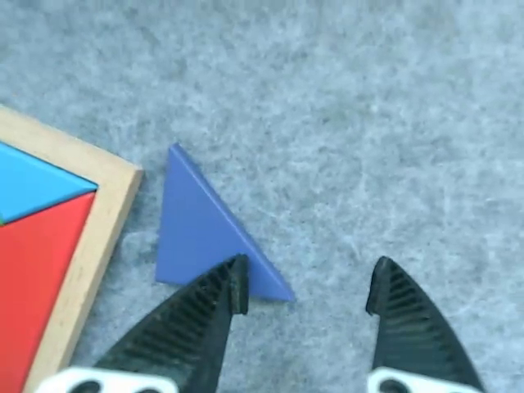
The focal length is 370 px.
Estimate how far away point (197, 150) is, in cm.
12.8
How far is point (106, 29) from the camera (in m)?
0.124
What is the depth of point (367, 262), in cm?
13.1
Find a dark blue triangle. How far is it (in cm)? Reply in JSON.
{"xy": [201, 230], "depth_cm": 12.7}
